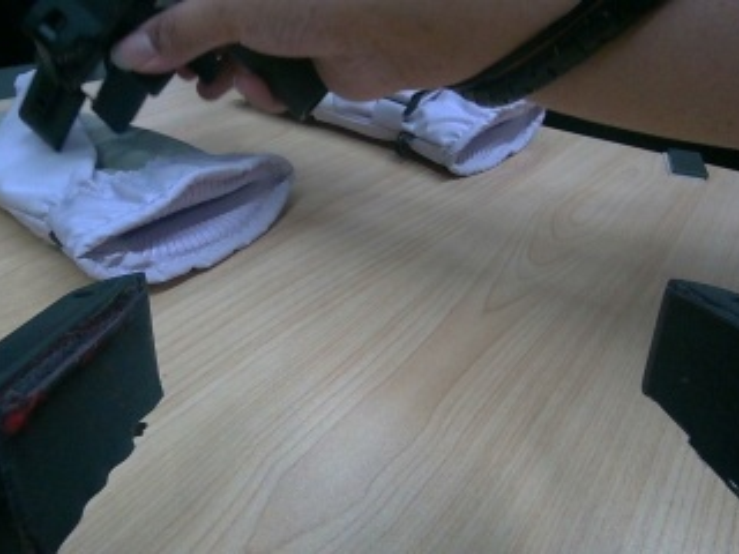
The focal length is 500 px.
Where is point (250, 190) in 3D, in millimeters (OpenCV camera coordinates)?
(-60, -43, 250)

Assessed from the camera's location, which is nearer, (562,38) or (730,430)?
(730,430)

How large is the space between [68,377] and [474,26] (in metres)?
0.164

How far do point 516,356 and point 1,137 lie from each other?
0.278 meters

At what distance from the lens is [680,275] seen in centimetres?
23.4

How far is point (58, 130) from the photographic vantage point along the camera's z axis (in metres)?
0.243

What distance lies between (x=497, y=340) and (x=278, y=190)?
0.136 meters

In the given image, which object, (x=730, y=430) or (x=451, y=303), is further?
(x=451, y=303)

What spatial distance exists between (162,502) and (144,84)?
190 millimetres

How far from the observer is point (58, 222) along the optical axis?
0.665 ft

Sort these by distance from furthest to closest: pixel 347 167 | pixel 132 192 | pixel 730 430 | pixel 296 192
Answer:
pixel 347 167 > pixel 296 192 > pixel 132 192 > pixel 730 430

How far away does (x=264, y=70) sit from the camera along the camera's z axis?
22.7 cm

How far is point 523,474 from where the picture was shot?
0.147m

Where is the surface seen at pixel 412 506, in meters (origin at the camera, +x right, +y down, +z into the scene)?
(0.012, 0.063, 0.137)

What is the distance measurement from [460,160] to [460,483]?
0.218 meters

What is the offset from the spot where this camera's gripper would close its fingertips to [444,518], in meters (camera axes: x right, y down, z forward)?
(0.014, 0.057, 0.021)

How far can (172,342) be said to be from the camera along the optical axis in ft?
0.614

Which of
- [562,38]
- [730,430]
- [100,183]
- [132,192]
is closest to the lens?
[730,430]

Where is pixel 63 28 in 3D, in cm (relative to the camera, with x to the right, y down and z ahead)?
(-12.8, -10.4, 20.4)

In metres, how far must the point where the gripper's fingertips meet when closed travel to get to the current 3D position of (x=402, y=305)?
0.097

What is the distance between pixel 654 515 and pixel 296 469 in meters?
0.100

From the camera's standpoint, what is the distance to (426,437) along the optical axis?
0.512 ft

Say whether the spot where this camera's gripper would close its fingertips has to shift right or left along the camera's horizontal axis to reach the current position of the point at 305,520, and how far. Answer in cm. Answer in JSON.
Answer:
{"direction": "left", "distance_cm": 2.3}

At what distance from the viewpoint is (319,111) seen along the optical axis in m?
0.375

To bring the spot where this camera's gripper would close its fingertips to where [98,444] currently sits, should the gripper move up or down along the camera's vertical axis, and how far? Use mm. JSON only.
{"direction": "down", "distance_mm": 17}

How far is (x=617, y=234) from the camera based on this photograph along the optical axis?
264 mm
